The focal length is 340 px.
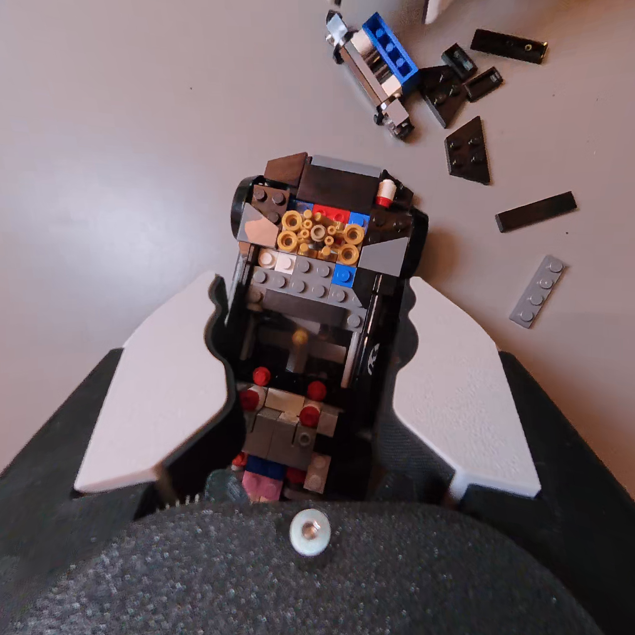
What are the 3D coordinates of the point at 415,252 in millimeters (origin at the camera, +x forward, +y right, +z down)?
(132, 39, -26)

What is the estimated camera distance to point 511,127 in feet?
0.48

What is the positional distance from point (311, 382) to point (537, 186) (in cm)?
13.1

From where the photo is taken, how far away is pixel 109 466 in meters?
0.06

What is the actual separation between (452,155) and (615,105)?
2.86 inches

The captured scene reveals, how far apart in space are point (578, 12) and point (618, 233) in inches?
3.98

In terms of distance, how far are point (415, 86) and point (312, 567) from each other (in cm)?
17.7

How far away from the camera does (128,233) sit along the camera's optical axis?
0.543 ft

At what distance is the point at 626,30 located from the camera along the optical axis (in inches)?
5.57

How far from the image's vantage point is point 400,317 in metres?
0.11

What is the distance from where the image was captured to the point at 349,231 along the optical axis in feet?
0.42

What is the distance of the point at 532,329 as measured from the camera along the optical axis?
0.483ft

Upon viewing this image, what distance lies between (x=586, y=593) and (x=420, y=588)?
25 millimetres

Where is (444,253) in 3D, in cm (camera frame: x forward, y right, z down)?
(15.1, 5.7, -2.9)

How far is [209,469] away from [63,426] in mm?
30

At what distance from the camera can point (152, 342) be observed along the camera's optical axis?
0.293 ft

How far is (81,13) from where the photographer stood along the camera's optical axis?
167 mm

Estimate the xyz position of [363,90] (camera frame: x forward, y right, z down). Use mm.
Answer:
(154, 22, -108)
